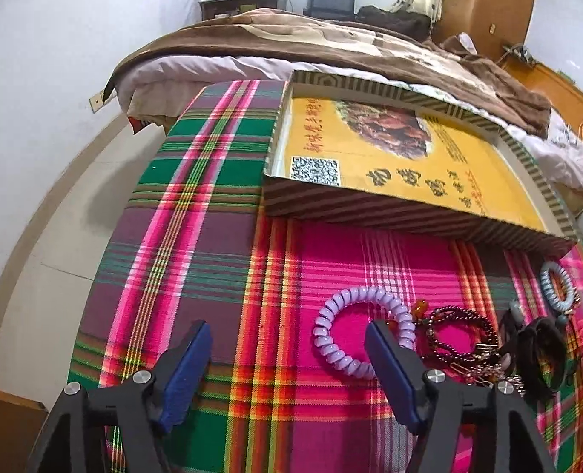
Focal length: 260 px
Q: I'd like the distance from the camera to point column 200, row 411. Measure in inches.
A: 3.9in
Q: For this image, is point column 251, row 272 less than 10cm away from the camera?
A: Nope
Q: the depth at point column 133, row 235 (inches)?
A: 6.3in
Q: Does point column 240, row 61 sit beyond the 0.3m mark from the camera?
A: Yep
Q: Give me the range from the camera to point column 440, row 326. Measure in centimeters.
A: 13.3cm
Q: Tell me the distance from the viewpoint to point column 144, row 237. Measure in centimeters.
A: 15.9cm
